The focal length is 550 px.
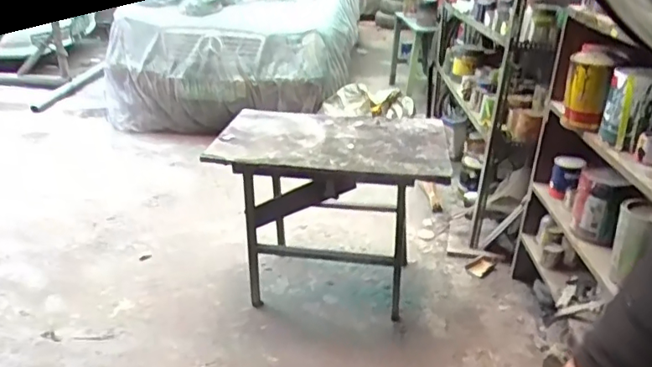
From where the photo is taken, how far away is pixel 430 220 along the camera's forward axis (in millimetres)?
2794

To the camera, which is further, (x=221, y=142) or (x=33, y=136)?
(x=33, y=136)

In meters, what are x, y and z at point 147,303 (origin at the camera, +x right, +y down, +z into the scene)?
(-0.690, 0.466, 2.125)

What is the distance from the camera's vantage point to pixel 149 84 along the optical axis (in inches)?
90.24

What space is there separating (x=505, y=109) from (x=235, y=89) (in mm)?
1246

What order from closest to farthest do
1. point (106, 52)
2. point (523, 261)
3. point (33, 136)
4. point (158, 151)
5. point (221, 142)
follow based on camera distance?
point (221, 142) → point (106, 52) → point (523, 261) → point (33, 136) → point (158, 151)

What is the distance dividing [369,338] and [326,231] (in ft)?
2.00

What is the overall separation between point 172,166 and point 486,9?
64.43 inches

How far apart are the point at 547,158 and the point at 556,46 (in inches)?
14.54

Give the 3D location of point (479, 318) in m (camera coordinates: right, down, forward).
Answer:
(0.591, 0.520, 2.107)

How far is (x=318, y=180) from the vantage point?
1820 mm

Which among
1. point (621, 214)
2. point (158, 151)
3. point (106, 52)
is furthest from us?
point (158, 151)

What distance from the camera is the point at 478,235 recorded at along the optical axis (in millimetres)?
2322

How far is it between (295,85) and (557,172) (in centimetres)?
122.3

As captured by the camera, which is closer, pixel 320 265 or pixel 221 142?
pixel 221 142

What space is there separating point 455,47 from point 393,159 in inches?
45.78

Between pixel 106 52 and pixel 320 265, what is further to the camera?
pixel 320 265

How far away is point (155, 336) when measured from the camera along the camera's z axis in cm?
200.9

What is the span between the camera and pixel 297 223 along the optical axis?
241.9 centimetres

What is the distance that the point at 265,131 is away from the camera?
1.82m

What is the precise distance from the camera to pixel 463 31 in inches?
103.68

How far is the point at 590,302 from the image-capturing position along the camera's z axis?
172.3 cm

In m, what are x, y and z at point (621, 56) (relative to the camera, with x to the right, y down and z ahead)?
(0.785, -0.338, 1.457)
